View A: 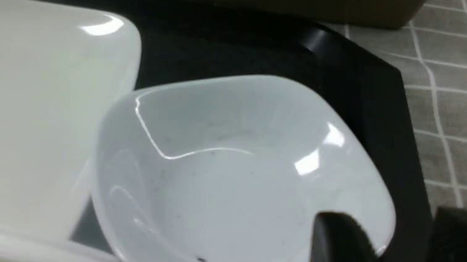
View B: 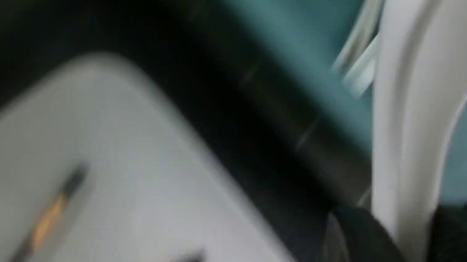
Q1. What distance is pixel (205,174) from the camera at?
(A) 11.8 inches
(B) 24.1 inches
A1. (A) 11.8 inches

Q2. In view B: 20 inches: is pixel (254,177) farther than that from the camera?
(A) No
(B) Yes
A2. (A) No

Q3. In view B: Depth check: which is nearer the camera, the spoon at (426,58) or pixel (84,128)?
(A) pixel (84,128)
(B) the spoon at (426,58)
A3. (B) the spoon at (426,58)

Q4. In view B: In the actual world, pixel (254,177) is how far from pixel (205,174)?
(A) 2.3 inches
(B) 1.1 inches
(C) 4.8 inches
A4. (B) 1.1 inches

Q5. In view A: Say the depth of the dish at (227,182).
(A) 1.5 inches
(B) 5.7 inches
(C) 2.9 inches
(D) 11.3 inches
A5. (D) 11.3 inches

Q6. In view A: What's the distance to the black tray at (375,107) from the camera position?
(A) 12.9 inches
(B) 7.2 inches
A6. (A) 12.9 inches

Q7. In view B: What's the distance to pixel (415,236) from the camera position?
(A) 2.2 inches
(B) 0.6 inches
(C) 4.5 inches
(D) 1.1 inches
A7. (C) 4.5 inches

